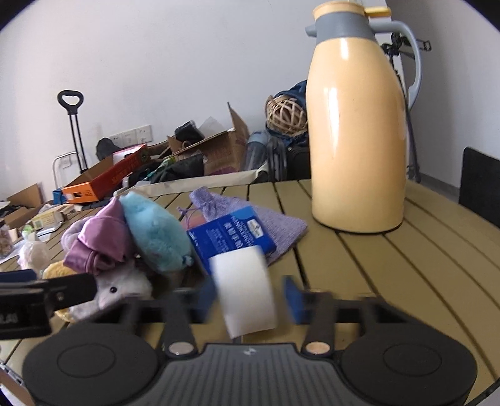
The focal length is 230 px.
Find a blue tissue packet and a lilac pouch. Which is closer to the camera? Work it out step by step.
Blue tissue packet: at (231, 240), depth ≈ 22.2 cm
Lilac pouch: at (275, 225), depth ≈ 27.9 cm
Depths: 22.2 < 27.9
Closer to the camera: blue tissue packet
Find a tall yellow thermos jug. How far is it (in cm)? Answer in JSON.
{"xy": [356, 131], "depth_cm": 22.9}
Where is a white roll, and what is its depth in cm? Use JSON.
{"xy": [247, 290], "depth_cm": 13.4}
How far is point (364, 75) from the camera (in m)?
0.201
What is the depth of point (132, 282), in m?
0.168
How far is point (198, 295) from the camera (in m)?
0.095
